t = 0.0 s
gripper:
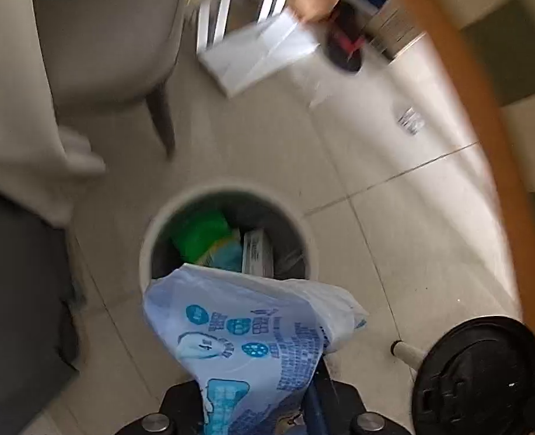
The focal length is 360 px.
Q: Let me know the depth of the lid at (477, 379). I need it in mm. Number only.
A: 196
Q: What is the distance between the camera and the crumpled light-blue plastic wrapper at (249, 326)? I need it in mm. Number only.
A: 91
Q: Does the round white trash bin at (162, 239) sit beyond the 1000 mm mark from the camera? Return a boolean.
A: false
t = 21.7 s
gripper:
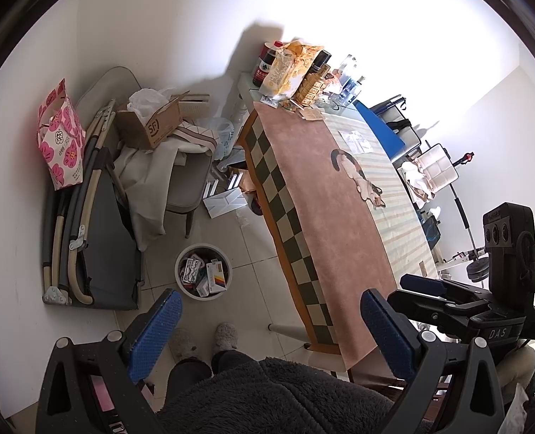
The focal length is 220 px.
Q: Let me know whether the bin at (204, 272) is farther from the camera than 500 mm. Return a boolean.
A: true
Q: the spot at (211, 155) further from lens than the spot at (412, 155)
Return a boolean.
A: false
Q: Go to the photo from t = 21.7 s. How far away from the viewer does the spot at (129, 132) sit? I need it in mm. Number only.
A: 595
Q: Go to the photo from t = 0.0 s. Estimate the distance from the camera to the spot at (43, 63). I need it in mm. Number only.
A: 265
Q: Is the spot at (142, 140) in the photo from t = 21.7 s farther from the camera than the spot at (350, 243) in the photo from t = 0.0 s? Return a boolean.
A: false
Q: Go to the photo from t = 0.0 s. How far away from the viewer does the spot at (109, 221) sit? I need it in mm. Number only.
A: 689
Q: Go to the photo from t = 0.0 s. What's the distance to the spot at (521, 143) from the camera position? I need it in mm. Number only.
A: 236
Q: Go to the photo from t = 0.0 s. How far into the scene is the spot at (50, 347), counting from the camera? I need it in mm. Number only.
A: 516
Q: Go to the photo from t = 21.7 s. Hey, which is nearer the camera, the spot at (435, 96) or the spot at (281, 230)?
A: spot at (281, 230)
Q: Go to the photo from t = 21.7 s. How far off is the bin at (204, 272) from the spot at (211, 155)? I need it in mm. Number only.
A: 505
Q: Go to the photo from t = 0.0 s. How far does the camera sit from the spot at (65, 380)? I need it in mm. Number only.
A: 522
